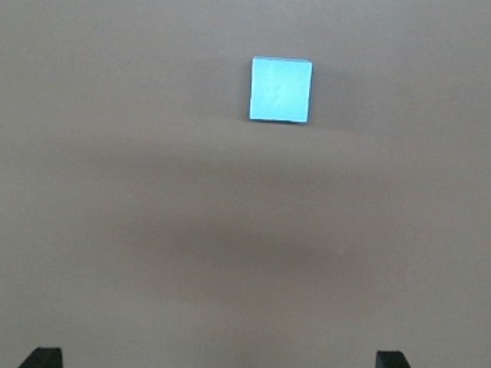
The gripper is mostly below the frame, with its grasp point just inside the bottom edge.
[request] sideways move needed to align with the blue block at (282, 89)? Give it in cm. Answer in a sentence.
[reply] Lining my fingers up with the blue block at (282, 89) takes a sideways move of 3.8 cm right.
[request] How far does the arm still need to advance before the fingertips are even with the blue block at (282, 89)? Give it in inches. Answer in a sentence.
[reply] The axial distance from the jaws to the blue block at (282, 89) is 15.1 in.
